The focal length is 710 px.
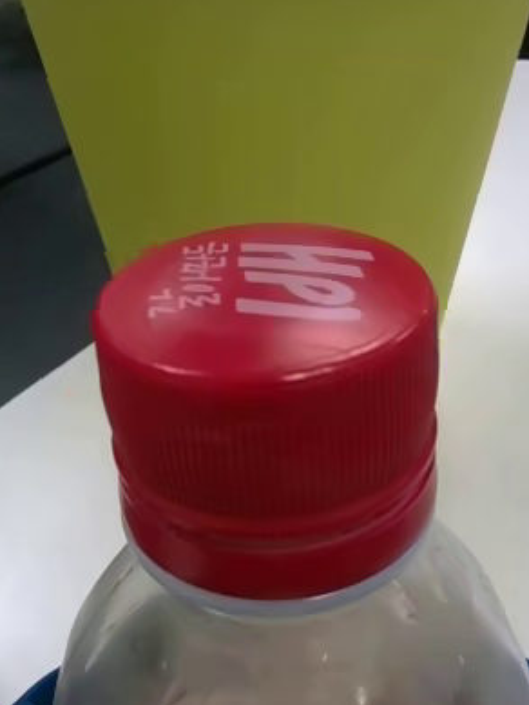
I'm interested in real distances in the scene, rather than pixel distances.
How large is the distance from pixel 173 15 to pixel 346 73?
0.172 ft

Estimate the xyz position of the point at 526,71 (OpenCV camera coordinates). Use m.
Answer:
(0.272, -0.290, 0.756)

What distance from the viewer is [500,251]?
49.6 centimetres

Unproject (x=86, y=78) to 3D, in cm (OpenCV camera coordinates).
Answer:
(-5.8, -8.9, 24.8)

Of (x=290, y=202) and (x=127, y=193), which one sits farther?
(x=127, y=193)

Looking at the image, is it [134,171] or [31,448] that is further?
[31,448]

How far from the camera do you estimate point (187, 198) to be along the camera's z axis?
0.258 meters

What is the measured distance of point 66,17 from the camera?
0.766 feet

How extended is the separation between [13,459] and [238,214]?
18.9 centimetres

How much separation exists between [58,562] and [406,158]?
222 mm

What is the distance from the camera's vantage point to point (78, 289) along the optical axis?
5.584ft

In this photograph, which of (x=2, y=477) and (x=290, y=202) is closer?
(x=290, y=202)

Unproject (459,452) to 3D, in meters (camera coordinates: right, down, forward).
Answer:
(0.099, 0.050, 0.353)

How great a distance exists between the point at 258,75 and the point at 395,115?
48mm

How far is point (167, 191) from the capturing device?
26.0 centimetres

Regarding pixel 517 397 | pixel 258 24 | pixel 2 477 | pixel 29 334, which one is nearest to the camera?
pixel 258 24

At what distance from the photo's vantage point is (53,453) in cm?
36.5

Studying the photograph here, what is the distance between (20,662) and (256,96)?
0.749 feet

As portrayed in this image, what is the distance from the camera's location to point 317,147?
0.238 metres

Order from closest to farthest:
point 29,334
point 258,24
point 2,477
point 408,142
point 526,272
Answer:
point 258,24, point 408,142, point 2,477, point 526,272, point 29,334

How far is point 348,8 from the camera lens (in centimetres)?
20.7

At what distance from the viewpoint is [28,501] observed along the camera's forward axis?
0.342 m
